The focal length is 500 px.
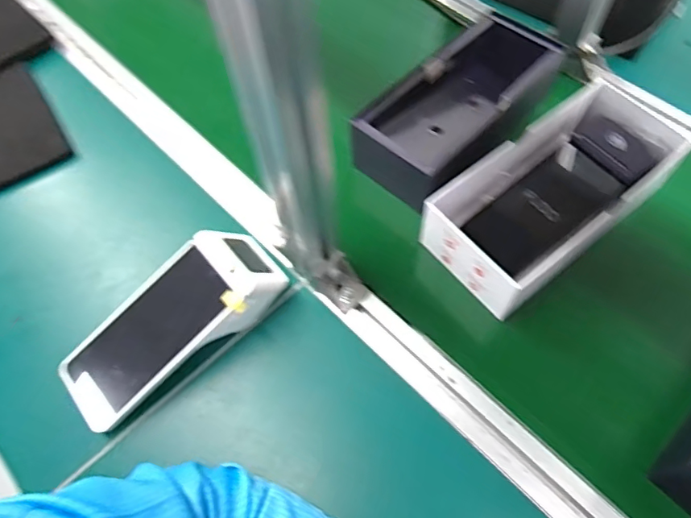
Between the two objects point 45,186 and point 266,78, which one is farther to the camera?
point 45,186

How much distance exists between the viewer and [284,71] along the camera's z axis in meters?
0.285

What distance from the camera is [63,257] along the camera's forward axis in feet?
1.767

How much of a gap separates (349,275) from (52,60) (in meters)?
0.517

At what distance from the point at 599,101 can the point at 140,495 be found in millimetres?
567

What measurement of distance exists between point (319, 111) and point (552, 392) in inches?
13.65

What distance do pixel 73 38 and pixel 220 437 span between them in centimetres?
63.1

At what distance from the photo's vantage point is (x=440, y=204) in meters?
0.482

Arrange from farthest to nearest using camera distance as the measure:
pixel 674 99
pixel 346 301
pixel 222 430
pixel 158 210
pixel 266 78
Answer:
1. pixel 674 99
2. pixel 158 210
3. pixel 346 301
4. pixel 222 430
5. pixel 266 78

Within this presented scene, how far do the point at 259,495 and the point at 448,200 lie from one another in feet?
1.009

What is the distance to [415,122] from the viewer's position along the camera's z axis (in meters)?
0.567

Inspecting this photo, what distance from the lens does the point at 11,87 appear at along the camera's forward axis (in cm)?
65.8

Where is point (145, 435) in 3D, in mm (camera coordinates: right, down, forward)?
(-174, 154, 449)

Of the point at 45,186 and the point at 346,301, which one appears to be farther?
the point at 45,186

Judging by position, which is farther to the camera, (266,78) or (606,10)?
(606,10)

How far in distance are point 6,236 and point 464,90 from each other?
1.797 ft

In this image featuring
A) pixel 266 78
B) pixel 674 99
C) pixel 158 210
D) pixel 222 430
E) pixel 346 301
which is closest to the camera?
pixel 266 78

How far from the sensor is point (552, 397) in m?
0.475

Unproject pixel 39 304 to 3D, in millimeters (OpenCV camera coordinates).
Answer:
(-306, 45, 517)

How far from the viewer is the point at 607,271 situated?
0.537 m

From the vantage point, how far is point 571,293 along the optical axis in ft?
1.731

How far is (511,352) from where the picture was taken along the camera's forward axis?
0.507 metres

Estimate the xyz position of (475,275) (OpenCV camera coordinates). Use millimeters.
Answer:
(124, 15, 473)
